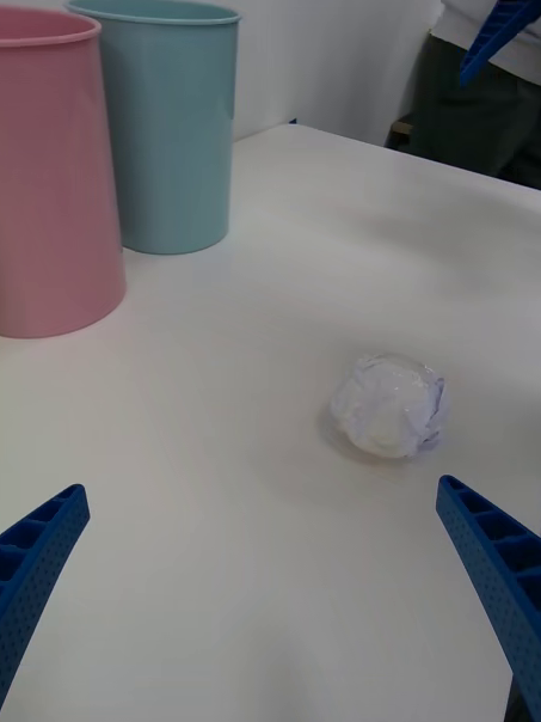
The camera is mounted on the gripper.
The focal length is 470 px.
Q: For the trash seen at (392, 405) and point (106, 336), which is farther from the camera? Reply in plain English.
A: It's point (106, 336).
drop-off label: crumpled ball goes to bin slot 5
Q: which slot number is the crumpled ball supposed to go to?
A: it's supposed to go to slot 5.
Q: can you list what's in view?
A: there's a pink bin, a teal bin, a crumpled white ball, a white table, blue gripper fingers and part of a person in the background.
Q: I'd like to know how much farther point (171, 85) is than point (356, 656) from where the camera is. [centimetres] Reply in plain English.
A: By about 13.4 cm.
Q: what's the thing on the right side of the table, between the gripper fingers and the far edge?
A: it looks like a crumpled white ball, maybe paper or plastic.
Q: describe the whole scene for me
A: a white tabletop has two bins standing at the upper left, one pink and one teal, with a crumpled white ball off to the right. blue gripper fingers reach in from both sides at the bottom. someone in dark pants is partly visible in the background at the top right.
